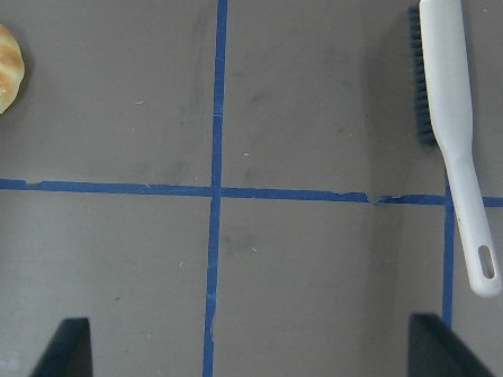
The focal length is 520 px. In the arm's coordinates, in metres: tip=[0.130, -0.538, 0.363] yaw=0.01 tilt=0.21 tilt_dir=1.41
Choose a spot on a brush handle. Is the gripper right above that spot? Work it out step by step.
Brush handle: pixel (439, 9)
Spot straight below the gripper: (211, 236)
Offset right in the picture ≈ 0.215 m
Offset up in the picture ≈ 0.208 m
Picture right, in the arm's axes = (cos(yaw), sin(yaw)) = (cos(0.01), sin(0.01)) = (1.000, 0.010)
Picture up, in the arm's axes = (-sin(yaw), cos(yaw)) = (-0.010, 1.000)
Move = offset right · picture right + offset up · picture up = 0.215 · (1.000, 0.010) + 0.208 · (-0.010, 1.000) = (0.213, 0.210) m
Target = tip + move = (0.130, -0.538) + (0.213, 0.210) = (0.343, -0.328) m
Length of the move = √(0.213² + 0.210²) = 0.299 m
Lined up (within 0.02 m)? 0.299 ≥ 0.02, so no
